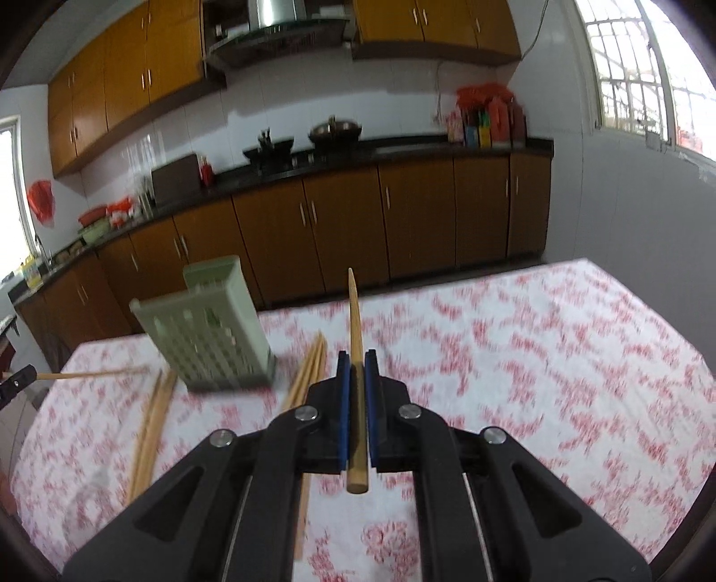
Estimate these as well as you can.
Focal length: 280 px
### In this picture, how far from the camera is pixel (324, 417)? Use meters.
Its depth is about 0.08 meters.

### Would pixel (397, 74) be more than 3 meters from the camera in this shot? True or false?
False

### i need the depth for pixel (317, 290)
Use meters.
Approximately 1.57 meters.

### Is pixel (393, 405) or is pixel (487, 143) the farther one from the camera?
The farther one is pixel (487, 143).

